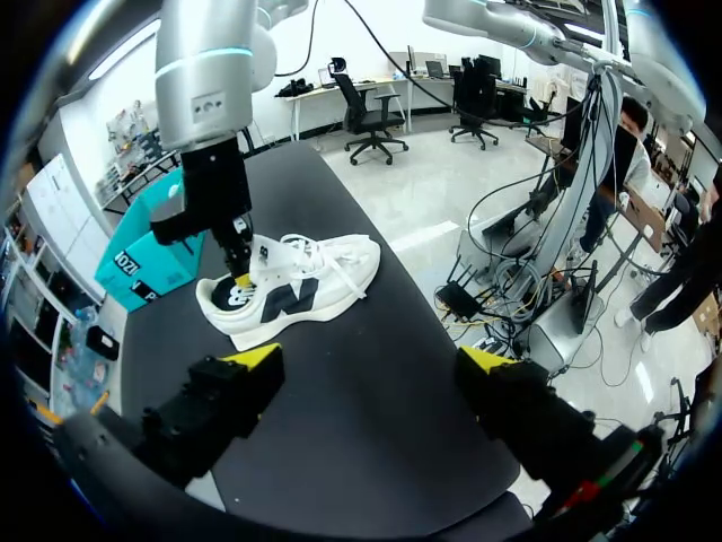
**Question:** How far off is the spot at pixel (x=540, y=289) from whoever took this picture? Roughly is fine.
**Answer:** It's 793 mm away.

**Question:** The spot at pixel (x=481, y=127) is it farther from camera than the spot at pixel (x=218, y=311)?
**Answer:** Yes.

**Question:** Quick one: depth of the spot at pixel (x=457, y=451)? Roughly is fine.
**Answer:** It's roughly 211 mm from the lens.

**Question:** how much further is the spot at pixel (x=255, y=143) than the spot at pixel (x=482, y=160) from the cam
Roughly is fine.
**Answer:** Just about 555 mm.

